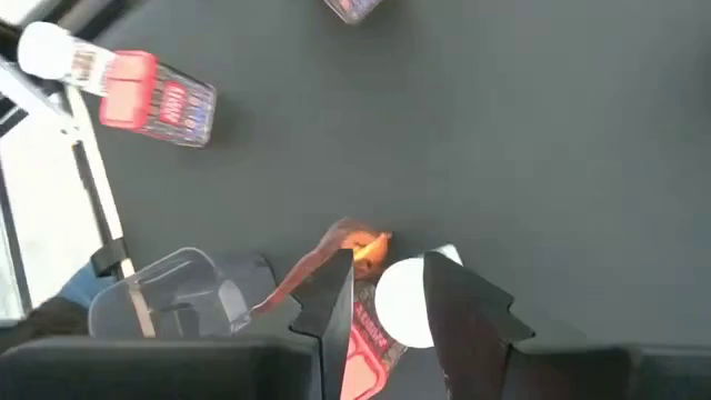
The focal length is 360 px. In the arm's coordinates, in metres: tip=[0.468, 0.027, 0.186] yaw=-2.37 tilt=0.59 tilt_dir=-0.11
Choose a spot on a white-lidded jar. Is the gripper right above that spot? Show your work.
White-lidded jar: pixel (58, 57)
Spot straight below the gripper: (463, 244)
Gap right in the picture ≈ -0.322 m
Gap up in the picture ≈ 0.158 m
Picture right, in the arm's axes = (cos(yaw), sin(yaw)) = (cos(-2.37), sin(-2.37)) = (-0.717, -0.697)
Picture up, in the arm's axes = (-sin(yaw), cos(yaw)) = (0.697, -0.717)
Move = gap right × picture right + gap up × picture up = -0.322 × (-0.717, -0.697) + 0.158 × (0.697, -0.717) = (0.341, 0.111) m
New position = tip + move = (0.468, 0.027) + (0.341, 0.111) = (0.809, 0.138) m
Distance to move = √(0.341² + 0.111²) = 0.359 m
Lined up (within 0.02 m)? 0.359 ≥ 0.02, so no
